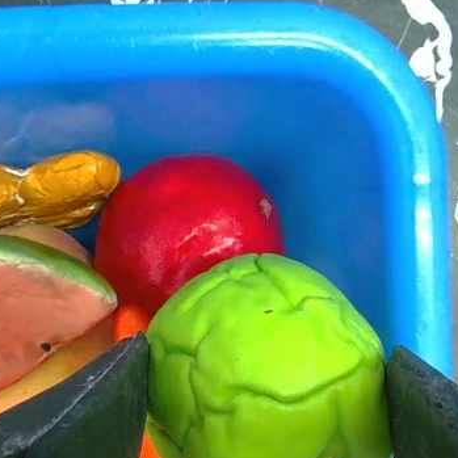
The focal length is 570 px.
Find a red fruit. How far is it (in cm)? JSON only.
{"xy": [181, 219], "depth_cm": 20.4}
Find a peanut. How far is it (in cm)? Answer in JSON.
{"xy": [19, 189], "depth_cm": 20.0}
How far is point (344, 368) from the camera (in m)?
0.126
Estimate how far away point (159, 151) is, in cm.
20.5
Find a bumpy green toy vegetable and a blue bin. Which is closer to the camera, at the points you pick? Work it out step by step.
Bumpy green toy vegetable: pixel (270, 390), depth ≈ 12.0 cm
Blue bin: pixel (385, 106), depth ≈ 14.9 cm
Comparison: 12.0 < 14.9
Closer to the camera: bumpy green toy vegetable
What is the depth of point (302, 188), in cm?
21.1
